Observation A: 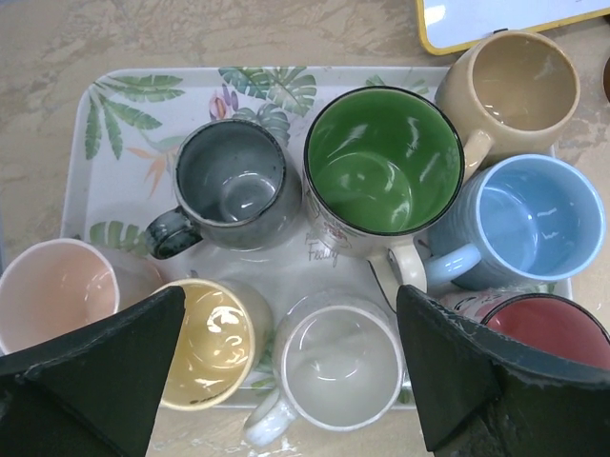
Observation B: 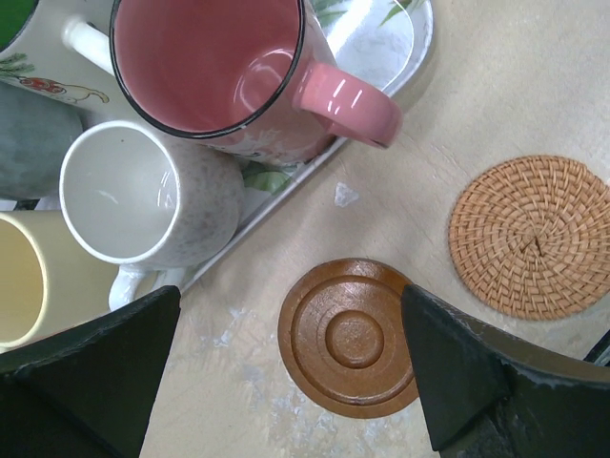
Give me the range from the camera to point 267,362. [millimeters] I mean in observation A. 318 mm
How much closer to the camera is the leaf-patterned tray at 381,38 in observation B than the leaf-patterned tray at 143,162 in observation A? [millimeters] 111 mm
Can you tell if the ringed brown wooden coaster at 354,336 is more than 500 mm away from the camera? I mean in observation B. no
